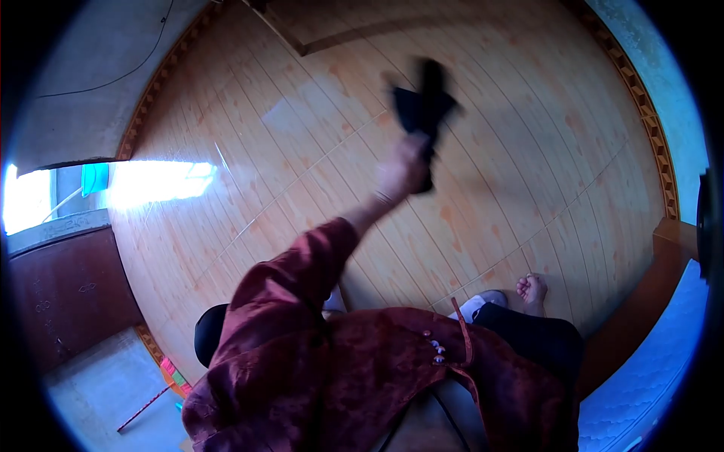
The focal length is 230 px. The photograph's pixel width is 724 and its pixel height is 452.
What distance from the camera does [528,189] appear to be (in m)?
0.50

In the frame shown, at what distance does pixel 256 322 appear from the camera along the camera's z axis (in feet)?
0.72

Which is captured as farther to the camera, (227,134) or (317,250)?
(227,134)

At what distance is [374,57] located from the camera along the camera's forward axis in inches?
20.32

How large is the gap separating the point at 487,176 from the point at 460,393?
1.639 ft

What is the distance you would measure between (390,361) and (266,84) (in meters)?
0.79

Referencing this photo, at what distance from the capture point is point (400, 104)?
1.350ft

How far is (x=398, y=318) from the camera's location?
1.004ft

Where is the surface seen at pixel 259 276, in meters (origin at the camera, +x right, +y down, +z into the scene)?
(-0.140, 0.070, 0.287)

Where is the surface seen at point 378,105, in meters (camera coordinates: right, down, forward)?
(0.040, -0.311, 0.542)

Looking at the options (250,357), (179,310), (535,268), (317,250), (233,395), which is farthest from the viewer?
(179,310)

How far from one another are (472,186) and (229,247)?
0.79 meters

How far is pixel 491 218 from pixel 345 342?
48.1 centimetres

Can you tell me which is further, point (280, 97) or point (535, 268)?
point (280, 97)

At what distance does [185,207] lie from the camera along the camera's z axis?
0.75m

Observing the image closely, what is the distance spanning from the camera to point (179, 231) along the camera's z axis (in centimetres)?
77.8

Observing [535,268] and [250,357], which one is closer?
[250,357]

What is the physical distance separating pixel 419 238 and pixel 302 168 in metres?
0.37

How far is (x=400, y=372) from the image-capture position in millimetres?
205

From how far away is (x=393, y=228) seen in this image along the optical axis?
58.7 centimetres

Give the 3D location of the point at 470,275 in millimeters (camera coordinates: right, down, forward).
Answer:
(292, 136, 571)

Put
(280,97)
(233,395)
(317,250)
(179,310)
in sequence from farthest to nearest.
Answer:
(179,310), (280,97), (317,250), (233,395)

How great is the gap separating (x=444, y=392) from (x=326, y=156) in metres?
0.58
